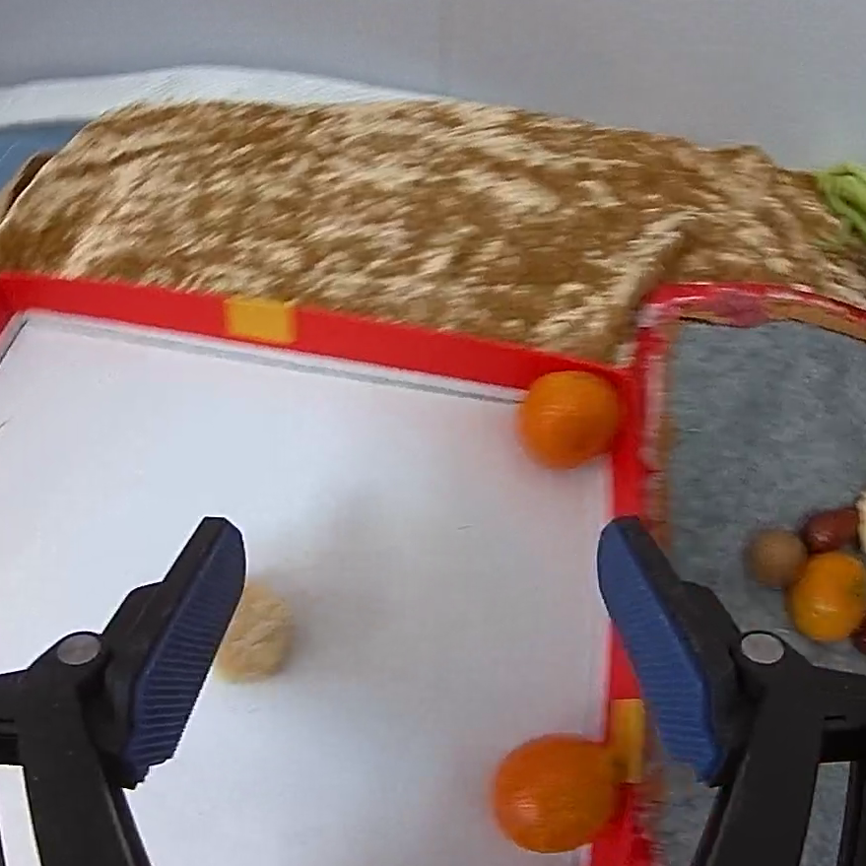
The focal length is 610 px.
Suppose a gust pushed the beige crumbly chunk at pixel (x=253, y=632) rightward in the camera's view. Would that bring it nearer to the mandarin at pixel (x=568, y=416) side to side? Yes.
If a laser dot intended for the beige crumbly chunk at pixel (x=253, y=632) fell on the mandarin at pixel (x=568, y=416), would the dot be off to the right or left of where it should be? Right.
